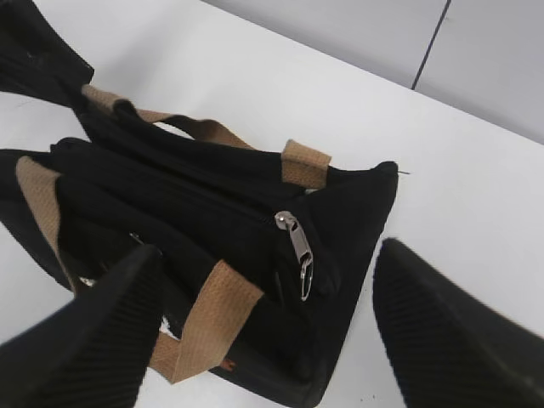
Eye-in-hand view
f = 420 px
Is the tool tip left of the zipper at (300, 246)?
Yes.

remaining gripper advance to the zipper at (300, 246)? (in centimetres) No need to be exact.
About 7 centimetres, forward only.

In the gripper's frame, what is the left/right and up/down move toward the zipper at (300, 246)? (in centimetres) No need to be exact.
Go 2 centimetres to the right and 4 centimetres down.

